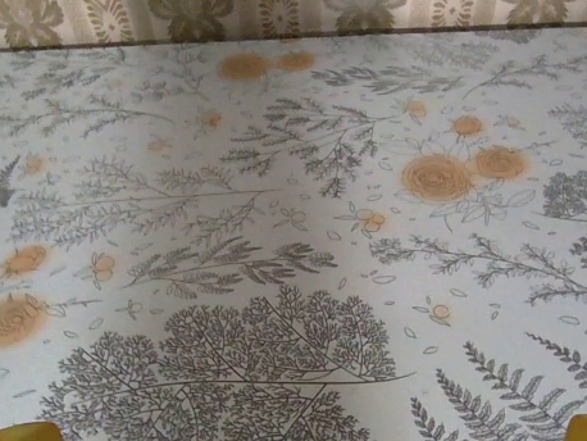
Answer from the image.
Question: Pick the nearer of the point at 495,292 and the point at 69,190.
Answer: the point at 495,292

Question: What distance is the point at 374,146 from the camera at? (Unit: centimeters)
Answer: 32.0 cm

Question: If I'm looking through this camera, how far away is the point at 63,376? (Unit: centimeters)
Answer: 22.5 cm

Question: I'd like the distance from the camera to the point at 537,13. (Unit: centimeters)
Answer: 41.5 cm

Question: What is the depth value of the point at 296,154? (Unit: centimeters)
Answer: 32.0 cm

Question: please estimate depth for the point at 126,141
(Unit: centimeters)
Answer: 34.1 cm

